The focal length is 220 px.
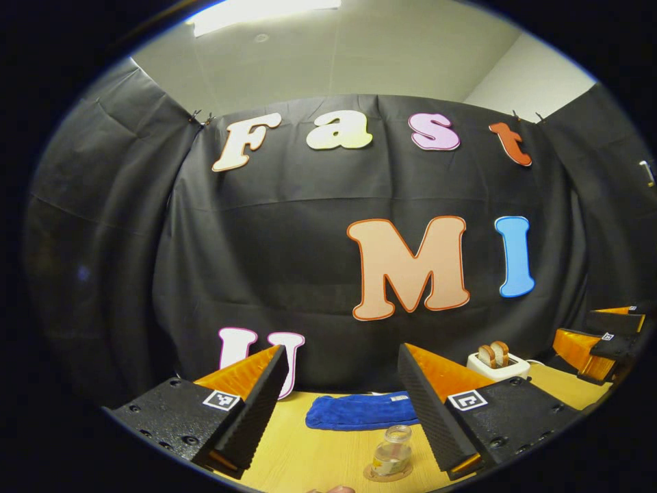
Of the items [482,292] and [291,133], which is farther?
[291,133]

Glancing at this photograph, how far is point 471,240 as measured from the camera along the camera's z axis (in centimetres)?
54.6

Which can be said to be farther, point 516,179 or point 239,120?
point 239,120

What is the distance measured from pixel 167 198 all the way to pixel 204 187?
0.19 meters

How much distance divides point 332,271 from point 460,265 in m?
0.36

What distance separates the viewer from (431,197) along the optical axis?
594mm

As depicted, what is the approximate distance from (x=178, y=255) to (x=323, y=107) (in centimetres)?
90.2

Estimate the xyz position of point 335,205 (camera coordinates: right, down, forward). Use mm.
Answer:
(18, -137, 624)

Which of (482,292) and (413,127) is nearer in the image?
(482,292)

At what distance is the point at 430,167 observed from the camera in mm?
618

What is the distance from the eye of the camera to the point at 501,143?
60.0 centimetres

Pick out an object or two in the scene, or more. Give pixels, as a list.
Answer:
- small glass water bottle (392, 452)

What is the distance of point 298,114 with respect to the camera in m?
0.80

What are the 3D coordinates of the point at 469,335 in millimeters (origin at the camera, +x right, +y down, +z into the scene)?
(410, 301, 498)

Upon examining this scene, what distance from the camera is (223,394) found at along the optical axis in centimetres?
6.5

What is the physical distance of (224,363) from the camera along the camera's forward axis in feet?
1.74

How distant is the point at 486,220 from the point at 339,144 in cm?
57.8

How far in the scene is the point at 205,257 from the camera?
0.66 meters
